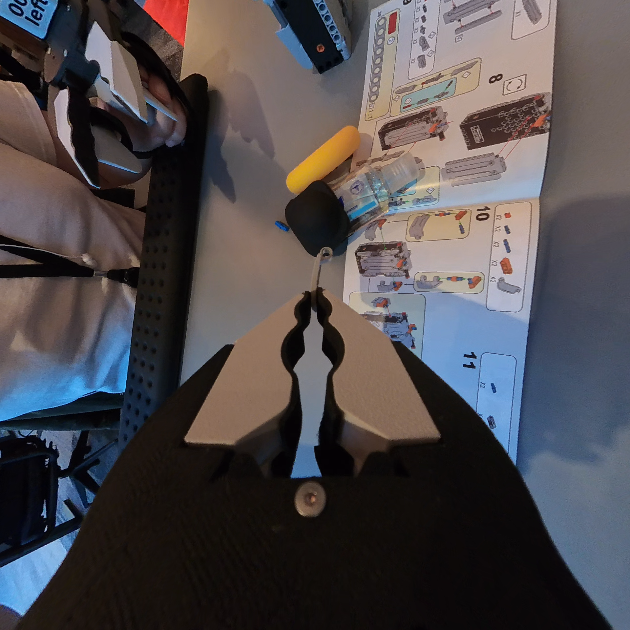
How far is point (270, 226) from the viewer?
0.904 feet

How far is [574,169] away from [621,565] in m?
0.217

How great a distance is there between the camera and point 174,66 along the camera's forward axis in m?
1.678

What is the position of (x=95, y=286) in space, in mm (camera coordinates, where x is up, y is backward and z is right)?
(39, -367, -304)

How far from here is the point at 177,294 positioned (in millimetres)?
327

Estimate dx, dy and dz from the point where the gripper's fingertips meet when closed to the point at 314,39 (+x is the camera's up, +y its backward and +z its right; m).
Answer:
(0.218, -0.069, 0.001)

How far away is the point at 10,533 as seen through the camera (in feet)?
4.180

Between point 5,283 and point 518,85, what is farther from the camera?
point 5,283

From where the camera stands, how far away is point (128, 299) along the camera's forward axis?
1.290 feet

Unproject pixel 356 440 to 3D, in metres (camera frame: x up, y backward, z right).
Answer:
(-0.033, -0.069, 0.011)

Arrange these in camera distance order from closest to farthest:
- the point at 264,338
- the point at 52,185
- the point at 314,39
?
the point at 264,338
the point at 314,39
the point at 52,185

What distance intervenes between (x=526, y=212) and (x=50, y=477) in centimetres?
219.5

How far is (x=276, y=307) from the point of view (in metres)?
0.266

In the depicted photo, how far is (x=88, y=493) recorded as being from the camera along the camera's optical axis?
5.723ft

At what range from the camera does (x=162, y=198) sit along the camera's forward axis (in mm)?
344

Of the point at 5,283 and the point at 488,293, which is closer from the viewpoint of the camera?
the point at 488,293

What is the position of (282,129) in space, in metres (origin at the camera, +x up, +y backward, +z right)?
(0.192, -0.273, -0.033)

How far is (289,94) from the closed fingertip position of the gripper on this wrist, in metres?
0.245

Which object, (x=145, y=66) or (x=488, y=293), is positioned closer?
(x=488, y=293)

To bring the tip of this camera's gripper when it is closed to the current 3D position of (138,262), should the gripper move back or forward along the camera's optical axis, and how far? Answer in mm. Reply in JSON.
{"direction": "forward", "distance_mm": 250}

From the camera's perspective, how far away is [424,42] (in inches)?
7.96

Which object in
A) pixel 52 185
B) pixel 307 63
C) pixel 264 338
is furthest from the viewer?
pixel 52 185

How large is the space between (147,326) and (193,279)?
0.088 m

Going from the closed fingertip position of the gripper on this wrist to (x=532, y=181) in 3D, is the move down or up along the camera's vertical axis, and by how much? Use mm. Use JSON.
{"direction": "up", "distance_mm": 67}

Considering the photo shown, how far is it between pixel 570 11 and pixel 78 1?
0.351 m

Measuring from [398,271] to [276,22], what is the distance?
31.5 centimetres

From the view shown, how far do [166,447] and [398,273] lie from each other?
179 mm
